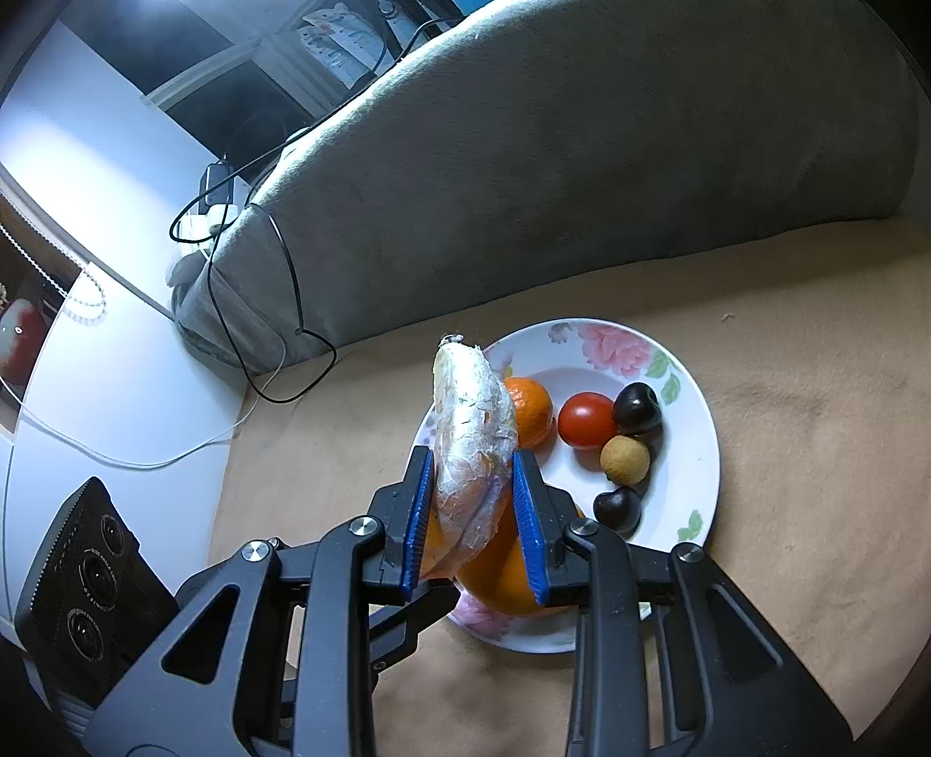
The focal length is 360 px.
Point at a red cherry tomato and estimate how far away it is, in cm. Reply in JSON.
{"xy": [586, 416], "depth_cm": 17.0}
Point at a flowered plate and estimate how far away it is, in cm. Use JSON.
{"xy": [574, 356], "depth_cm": 19.9}
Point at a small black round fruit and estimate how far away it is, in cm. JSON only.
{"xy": [638, 413], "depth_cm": 14.8}
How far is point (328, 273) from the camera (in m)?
0.291
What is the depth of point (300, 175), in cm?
19.9
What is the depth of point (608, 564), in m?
0.064
